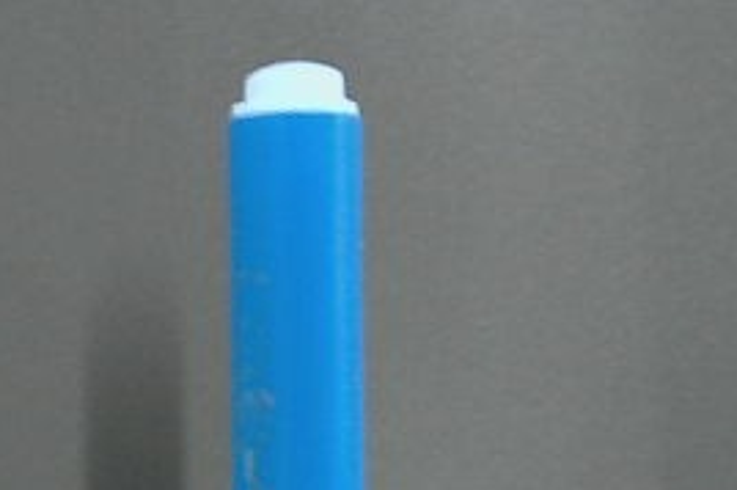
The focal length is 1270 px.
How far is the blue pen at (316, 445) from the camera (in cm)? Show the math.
Physical size ≈ 1.3 cm
Endpoints: (235, 446), (362, 445)
Apparent size = √((362 - 235)² + (446 - 445)²) = 127 px
Depth = focal length × physical size / apparent size = 1270 × 1.3 / 127 = 13.0 cm
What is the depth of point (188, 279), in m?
0.203
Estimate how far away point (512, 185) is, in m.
0.206
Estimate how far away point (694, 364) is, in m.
0.205
